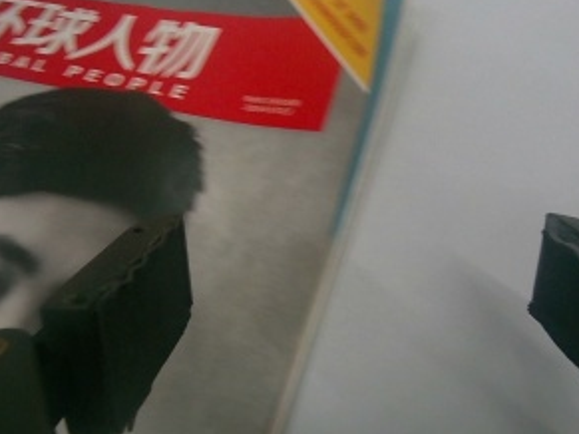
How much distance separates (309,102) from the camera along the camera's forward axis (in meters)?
0.155

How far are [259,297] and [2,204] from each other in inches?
3.91

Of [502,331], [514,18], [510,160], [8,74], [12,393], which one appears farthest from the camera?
[8,74]

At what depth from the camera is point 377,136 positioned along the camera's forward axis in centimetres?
14.3

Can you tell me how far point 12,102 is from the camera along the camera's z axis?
0.180m

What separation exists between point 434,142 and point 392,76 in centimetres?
3.2

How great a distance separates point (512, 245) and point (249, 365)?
8.1 centimetres

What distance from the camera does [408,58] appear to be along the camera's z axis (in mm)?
156

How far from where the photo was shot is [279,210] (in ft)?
0.450

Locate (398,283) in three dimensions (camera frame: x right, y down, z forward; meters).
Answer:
(0.031, 0.019, 0.120)

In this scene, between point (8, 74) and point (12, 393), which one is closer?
point (12, 393)

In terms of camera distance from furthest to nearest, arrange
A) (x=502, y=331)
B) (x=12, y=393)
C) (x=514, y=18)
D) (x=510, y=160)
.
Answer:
(x=514, y=18), (x=510, y=160), (x=502, y=331), (x=12, y=393)

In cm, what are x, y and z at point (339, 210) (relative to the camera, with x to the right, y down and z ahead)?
(1.6, -0.2, 13.4)

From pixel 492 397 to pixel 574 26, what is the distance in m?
0.136

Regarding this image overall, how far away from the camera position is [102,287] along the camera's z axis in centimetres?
6.9

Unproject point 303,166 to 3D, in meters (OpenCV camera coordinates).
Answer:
(0.005, -0.017, 0.143)

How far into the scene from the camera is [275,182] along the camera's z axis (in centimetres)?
14.2

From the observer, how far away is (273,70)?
0.165 m

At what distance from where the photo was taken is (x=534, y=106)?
0.138 metres

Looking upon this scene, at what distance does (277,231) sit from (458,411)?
69 mm

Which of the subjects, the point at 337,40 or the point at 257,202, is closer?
the point at 257,202

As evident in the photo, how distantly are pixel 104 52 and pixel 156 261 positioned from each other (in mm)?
138

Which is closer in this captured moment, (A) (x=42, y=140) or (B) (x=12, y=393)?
(B) (x=12, y=393)
